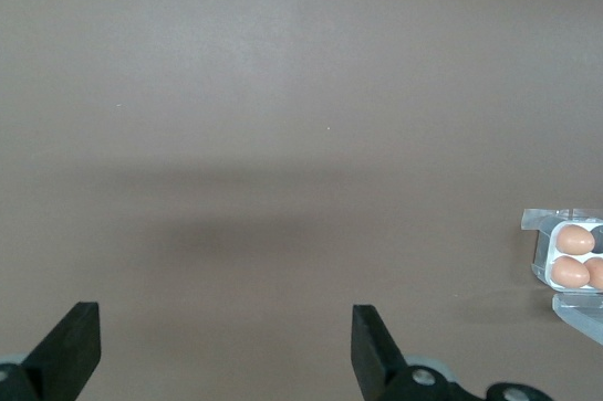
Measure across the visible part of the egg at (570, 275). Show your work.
Actual span ≈ 3.9 cm
Endpoints: (570, 257), (570, 287)
Span in pixels = 287 − 257 = 30 px
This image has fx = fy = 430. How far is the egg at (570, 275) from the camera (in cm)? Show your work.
Depth = focal length × actual span / span in pixels = 430 × 3.9 / 30 = 55.9 cm
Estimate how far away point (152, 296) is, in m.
0.588
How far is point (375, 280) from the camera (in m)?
0.602
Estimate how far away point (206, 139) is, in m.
0.564
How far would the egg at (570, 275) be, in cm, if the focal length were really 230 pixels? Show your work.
Depth = focal length × actual span / span in pixels = 230 × 3.9 / 30 = 29.9 cm
